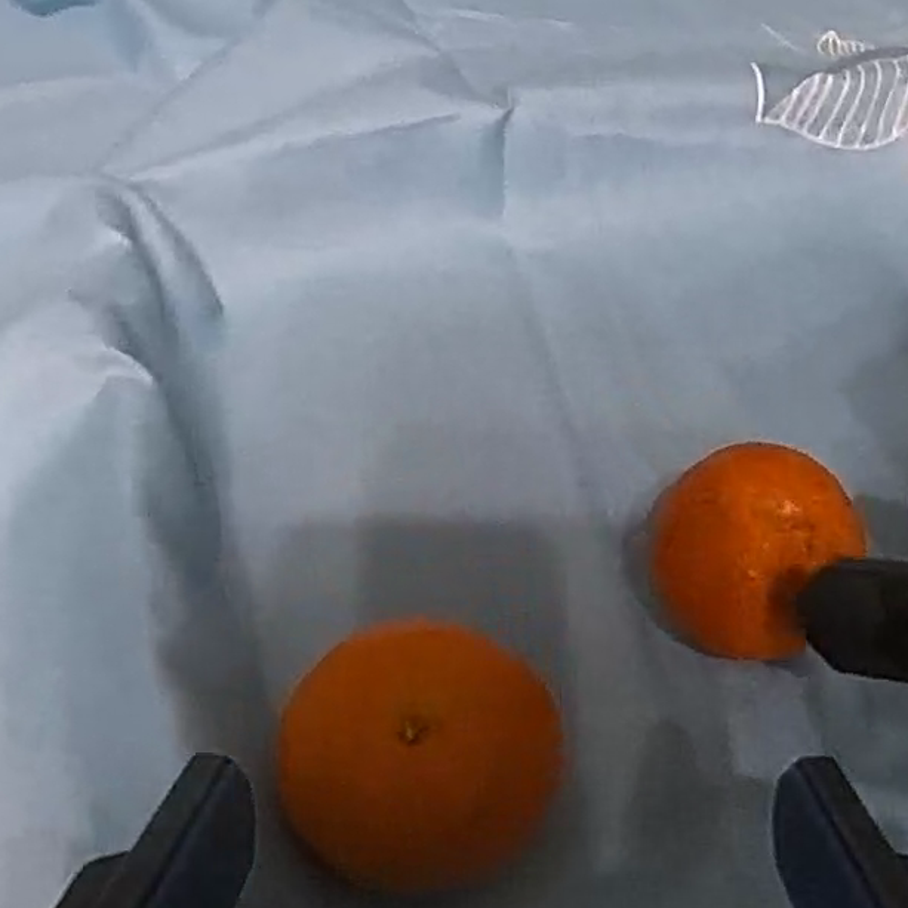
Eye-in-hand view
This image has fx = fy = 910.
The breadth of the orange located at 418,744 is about 0.045 m.
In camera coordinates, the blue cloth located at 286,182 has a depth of 0.221 m.
